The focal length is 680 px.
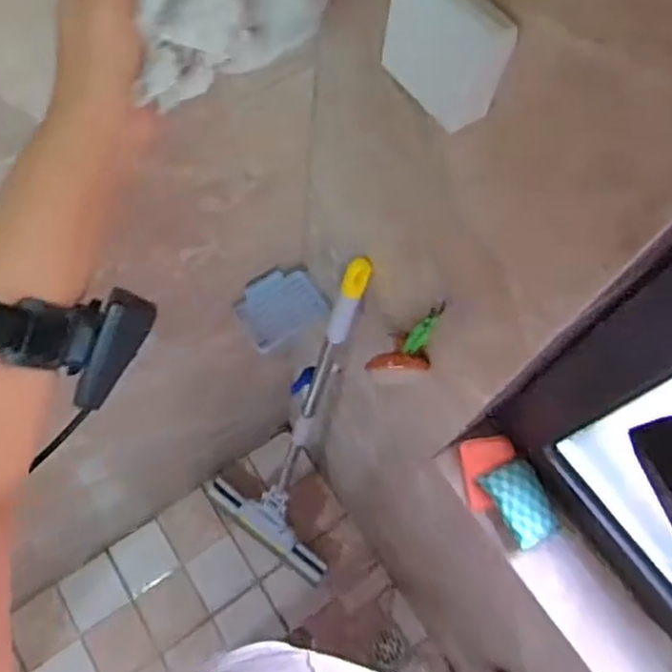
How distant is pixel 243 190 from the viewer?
2.591 feet

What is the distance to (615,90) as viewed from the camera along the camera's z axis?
1.285ft

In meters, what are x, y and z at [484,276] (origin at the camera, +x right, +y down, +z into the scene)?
(0.136, -0.056, 0.631)

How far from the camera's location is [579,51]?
0.396m

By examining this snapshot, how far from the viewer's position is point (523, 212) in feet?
1.732

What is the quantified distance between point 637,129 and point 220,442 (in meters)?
1.510

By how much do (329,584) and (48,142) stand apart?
1715 mm

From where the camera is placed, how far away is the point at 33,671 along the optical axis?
164.3cm

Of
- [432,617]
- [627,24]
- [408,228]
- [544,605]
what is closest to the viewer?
[627,24]

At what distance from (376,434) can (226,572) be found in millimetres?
700

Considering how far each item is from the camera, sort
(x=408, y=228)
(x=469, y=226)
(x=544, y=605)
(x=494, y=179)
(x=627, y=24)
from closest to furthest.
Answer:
(x=627, y=24) < (x=494, y=179) < (x=469, y=226) < (x=408, y=228) < (x=544, y=605)

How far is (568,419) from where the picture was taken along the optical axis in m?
0.916

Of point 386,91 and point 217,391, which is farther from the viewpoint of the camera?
point 217,391

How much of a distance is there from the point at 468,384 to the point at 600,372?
174 millimetres

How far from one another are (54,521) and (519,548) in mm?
1154

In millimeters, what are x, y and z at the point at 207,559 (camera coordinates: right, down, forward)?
(-331, 562, 1782)

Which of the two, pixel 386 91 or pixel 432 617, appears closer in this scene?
pixel 386 91

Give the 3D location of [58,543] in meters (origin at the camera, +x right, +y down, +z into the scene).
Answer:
(-0.674, 0.499, 1.662)

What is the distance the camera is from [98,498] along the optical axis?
1.697 metres

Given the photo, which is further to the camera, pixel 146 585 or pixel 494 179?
pixel 146 585

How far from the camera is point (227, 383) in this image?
5.657 ft

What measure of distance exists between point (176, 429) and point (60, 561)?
0.414 meters

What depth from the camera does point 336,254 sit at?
91.0cm
